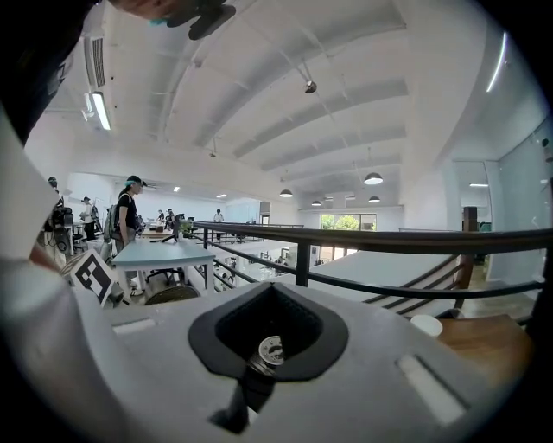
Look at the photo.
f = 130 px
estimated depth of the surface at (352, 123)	2.61 m
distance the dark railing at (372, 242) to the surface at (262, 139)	4.13 m
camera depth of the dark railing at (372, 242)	0.43 m
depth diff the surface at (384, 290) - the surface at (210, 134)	-2.79 m
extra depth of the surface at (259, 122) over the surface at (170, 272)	1.12 m
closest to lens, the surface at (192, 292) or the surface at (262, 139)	the surface at (192, 292)
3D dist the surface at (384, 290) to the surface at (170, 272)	2.83 m
